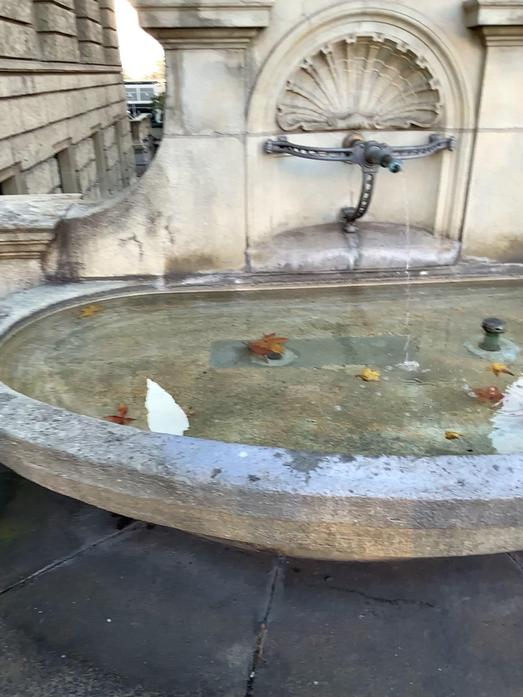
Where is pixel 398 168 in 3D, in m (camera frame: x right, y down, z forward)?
(0.58, -0.76, 2.45)

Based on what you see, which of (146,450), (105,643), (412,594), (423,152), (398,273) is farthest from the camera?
(398,273)

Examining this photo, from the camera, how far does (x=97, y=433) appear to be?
143 cm

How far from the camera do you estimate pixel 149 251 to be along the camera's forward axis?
243 centimetres

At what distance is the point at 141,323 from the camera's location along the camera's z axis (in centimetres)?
248

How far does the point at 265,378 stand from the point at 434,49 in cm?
154

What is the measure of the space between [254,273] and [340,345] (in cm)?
54

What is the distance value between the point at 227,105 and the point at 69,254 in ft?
2.84

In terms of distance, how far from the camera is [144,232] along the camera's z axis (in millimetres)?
2396

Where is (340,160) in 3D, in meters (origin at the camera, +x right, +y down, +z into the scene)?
(0.31, -0.75, 2.32)

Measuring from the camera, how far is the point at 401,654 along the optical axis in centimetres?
174

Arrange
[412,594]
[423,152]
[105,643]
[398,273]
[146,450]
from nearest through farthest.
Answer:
[146,450] < [105,643] < [412,594] < [423,152] < [398,273]

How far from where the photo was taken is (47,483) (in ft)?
5.08

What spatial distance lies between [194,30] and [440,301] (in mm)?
1506

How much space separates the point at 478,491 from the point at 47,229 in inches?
73.2

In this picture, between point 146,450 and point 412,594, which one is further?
point 412,594

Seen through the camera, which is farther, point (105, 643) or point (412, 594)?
point (412, 594)

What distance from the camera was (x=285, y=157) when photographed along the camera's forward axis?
2.38 m

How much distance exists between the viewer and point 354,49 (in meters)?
2.24

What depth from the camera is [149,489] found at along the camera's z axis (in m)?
1.33

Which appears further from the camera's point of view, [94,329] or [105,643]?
[94,329]

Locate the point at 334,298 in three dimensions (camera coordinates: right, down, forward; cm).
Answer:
(33, -22, 260)

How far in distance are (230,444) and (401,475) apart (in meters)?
0.40
